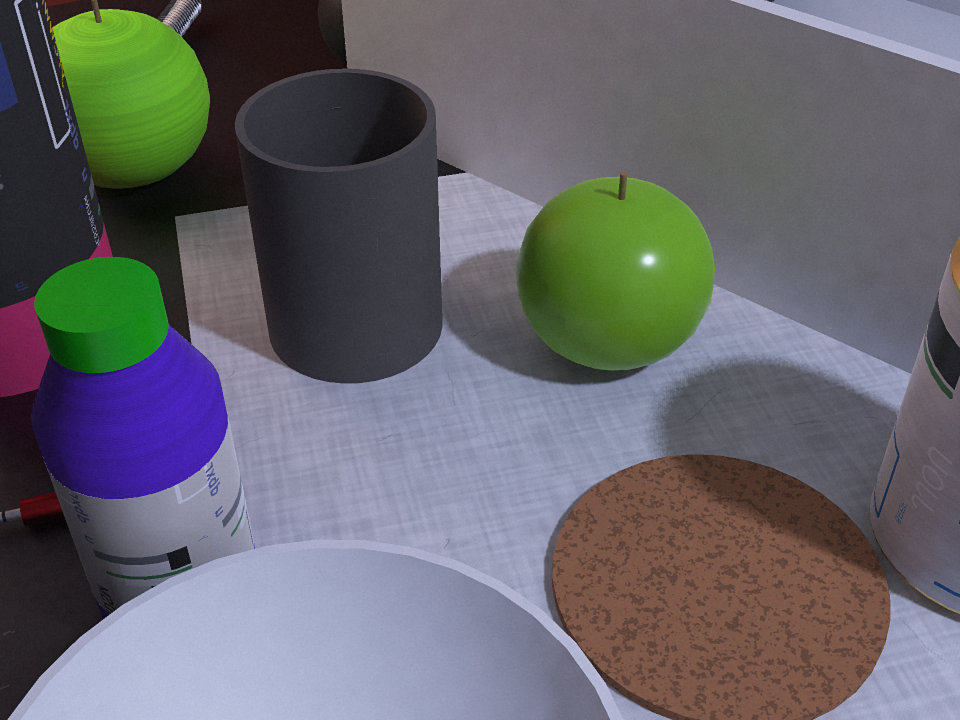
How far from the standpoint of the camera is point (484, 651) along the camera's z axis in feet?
1.039

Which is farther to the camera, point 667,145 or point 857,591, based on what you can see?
point 667,145

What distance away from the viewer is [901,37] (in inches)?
25.15

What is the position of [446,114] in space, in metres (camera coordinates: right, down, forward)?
(-0.015, -0.112, 0.535)

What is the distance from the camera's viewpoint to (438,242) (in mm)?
433

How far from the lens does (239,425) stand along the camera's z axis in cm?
42.4

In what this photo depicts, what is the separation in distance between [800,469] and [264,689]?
0.644 feet

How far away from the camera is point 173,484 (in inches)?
12.09

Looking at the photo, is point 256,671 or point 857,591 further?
point 857,591

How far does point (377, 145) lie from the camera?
44.5 cm

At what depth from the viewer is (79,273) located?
296 millimetres

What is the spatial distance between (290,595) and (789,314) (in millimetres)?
240

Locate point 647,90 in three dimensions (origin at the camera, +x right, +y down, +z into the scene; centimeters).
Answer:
(6.5, -10.4, 45.3)

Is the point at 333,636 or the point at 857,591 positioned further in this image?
the point at 857,591

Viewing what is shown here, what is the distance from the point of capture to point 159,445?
29.8 cm

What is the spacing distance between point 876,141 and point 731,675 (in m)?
0.187

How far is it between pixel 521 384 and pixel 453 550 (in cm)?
8.2
